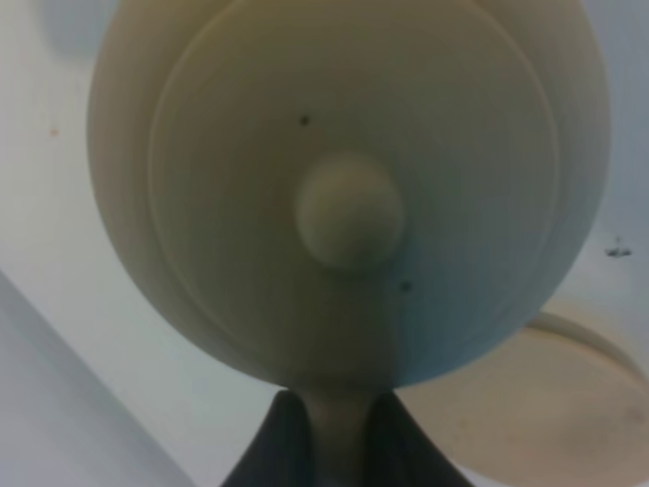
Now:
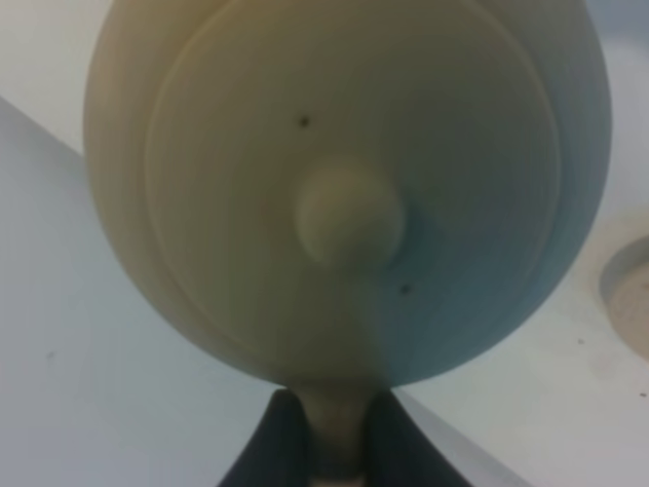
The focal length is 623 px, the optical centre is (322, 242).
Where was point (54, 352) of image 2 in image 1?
out of view
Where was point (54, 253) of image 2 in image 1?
out of view
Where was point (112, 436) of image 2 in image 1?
out of view
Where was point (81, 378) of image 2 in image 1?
out of view
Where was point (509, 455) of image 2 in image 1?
out of view
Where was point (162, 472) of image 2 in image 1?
out of view
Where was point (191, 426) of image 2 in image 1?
out of view
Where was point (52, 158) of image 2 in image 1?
out of view
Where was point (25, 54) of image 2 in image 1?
out of view
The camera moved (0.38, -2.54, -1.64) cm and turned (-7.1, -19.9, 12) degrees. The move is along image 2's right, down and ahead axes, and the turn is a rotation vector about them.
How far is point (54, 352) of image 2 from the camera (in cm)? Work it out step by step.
Match in image 1: out of view, so can't triangulate
Depth by eye ≈ 34.4 cm
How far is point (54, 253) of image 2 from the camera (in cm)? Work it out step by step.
Match in image 1: out of view, so can't triangulate
Depth by eye ≈ 33.8 cm
